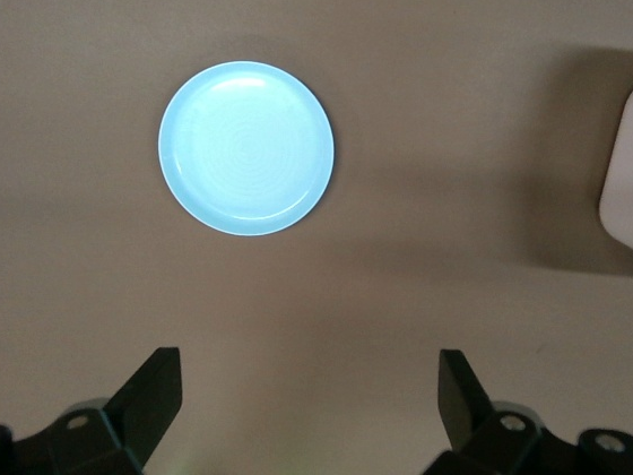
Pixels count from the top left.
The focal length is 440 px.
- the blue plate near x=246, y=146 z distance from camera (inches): 19
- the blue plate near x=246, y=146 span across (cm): 19
